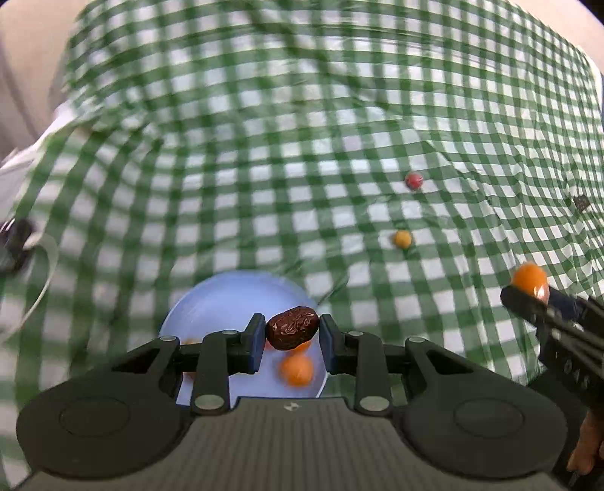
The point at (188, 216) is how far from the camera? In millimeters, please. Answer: Around 428 mm.
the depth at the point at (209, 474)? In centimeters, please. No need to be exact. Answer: Around 4 cm.
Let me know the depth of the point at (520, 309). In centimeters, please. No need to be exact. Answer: Around 15 cm.
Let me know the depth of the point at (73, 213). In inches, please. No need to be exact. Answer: Around 11 in.
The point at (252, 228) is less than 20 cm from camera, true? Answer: Nope.
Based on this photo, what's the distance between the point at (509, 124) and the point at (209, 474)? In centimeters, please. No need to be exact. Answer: Around 83 cm.
